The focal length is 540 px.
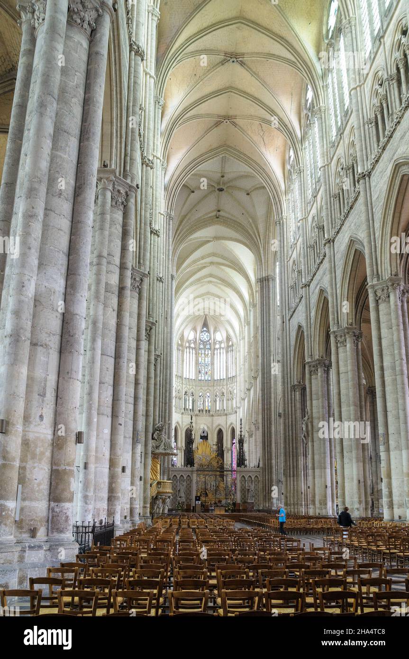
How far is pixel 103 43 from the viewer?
12523 millimetres

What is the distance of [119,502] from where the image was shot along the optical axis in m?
16.5

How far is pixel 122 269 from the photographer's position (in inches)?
722

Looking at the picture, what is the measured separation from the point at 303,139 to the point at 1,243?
31093mm

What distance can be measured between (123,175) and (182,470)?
39235mm

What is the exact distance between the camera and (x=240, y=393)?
2862 inches

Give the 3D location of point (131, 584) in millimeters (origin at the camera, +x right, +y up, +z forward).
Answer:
(-737, -2561, 5438)

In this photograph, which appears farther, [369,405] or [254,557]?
[369,405]

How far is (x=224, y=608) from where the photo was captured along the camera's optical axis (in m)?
4.87

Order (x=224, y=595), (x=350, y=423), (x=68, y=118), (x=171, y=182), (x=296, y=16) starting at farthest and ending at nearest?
(x=171, y=182) > (x=296, y=16) > (x=350, y=423) > (x=68, y=118) > (x=224, y=595)

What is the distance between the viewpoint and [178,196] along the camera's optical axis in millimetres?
51250

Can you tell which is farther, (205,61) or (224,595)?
(205,61)

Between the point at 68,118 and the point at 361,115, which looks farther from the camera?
the point at 361,115

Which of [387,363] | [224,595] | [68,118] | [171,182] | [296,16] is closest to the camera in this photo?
[224,595]

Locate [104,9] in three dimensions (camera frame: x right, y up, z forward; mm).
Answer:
(-2301, 7402, 12531)

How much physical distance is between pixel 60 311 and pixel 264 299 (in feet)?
145

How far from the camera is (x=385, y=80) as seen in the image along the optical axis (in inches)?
874

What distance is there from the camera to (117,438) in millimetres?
16891

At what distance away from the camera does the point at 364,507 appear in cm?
2553

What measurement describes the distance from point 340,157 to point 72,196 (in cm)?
2144

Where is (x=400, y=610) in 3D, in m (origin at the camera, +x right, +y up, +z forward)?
(1.93, -2.77, 5.34)

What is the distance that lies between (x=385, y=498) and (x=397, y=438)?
7.83ft
